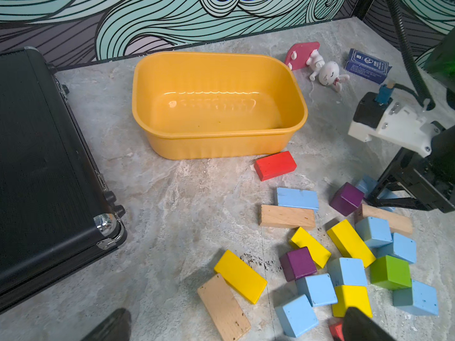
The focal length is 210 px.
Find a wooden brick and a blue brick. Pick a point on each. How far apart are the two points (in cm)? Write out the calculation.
Wooden brick: pixel (223, 309), depth ≈ 21.6 cm
Blue brick: pixel (297, 198), depth ≈ 30.5 cm
Gap in the image plane ≈ 14.4 cm
Depth gap = 30.5 - 21.6 = 8.9 cm
Total distance = sqrt(gap in the image plane^2 + depth gap^2) = sqrt(14.4^2 + 8.9^2) = 16.9 cm
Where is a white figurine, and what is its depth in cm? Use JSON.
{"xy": [327, 73], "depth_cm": 43.2}
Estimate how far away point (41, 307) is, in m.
0.221
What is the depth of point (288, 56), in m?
0.434
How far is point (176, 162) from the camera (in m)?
0.323
